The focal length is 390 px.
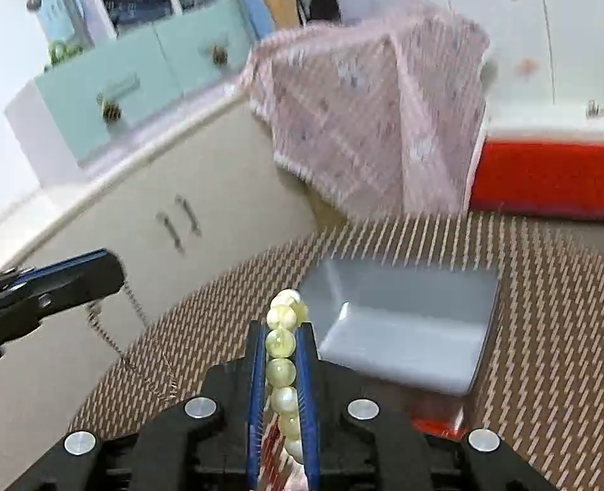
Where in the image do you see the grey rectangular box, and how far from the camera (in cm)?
(406,331), 30.6 cm

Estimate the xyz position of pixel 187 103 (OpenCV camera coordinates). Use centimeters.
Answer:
(-31.9, -40.1, 102.1)

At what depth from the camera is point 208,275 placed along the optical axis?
1.027m

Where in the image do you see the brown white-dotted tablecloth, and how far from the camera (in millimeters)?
[596, 382], 206 millimeters

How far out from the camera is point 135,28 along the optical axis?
85.1cm

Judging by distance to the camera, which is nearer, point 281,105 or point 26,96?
point 26,96

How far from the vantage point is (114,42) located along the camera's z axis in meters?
0.801

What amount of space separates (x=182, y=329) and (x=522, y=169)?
1262mm

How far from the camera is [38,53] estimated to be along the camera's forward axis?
92.5 centimetres

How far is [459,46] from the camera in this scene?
1109 mm

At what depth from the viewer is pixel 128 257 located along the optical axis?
826mm

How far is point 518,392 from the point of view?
22.9cm

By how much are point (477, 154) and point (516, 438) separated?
1.223 meters

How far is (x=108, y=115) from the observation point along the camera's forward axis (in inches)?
32.05

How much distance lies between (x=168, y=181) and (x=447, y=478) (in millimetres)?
923

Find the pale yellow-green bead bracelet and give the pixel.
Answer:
[287, 369]

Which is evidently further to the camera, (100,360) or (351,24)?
(351,24)

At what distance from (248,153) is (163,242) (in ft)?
1.225

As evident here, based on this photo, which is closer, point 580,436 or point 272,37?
point 580,436

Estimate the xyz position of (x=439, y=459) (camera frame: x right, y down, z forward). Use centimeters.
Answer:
(3.0, 4.6, 7.1)
